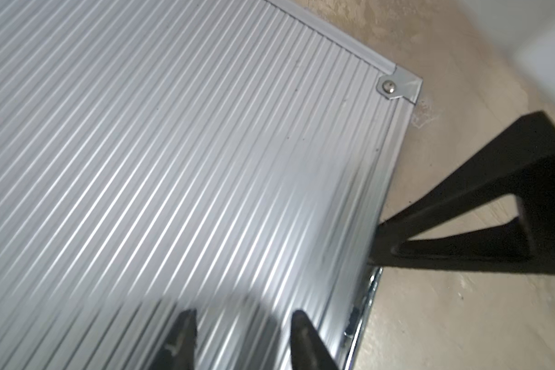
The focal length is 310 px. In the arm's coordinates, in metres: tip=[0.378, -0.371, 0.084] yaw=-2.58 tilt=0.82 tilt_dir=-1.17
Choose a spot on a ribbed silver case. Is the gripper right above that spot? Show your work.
Ribbed silver case: at (105, 121)
Where the gripper would land: (242, 319)
Offset right in the image ≈ -0.052 m
Offset up in the image ≈ 0.066 m
Image right, in the arm's axes = (cos(yaw), sin(yaw)) = (cos(-2.58), sin(-2.58)) = (-0.846, -0.533)
Image up, in the arm's axes = (-sin(yaw), cos(yaw)) = (0.533, -0.846)
Move = offset right · image right + offset up · image up = -0.052 · (-0.846, -0.533) + 0.066 · (0.533, -0.846) = (0.079, -0.028) m
New position = tip + move = (0.378, -0.371) + (0.079, -0.028) = (0.457, -0.399) m
Length of the move = √(0.079² + (-0.028)²) = 0.084 m
Lined up (within 0.02 m)? 0.084 ≥ 0.02, so no
